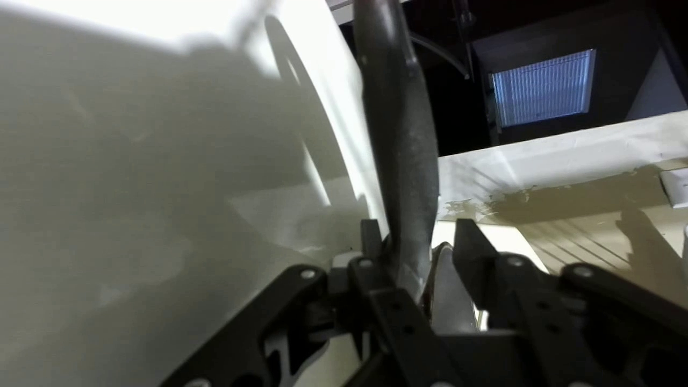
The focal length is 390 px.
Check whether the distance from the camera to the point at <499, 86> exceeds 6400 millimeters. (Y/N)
N
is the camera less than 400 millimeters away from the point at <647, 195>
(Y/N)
N
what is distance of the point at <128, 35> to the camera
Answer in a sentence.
Along the camera's viewing axis, the point at <128, 35> is 101 millimeters out.
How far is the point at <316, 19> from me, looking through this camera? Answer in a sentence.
The point at <316, 19> lies at roughly 217 millimeters from the camera.
